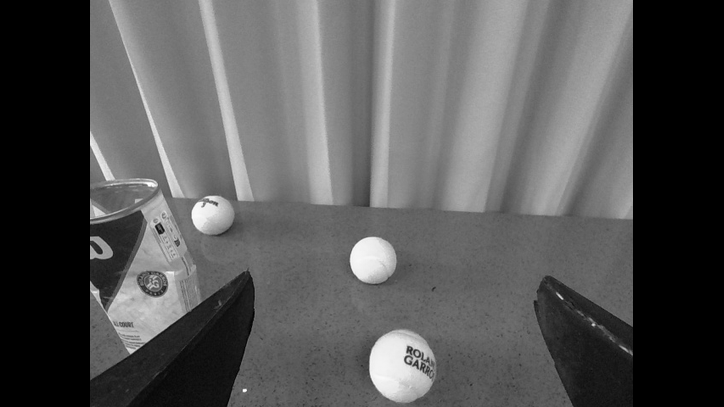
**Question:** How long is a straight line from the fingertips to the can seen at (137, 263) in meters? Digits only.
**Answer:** 0.232

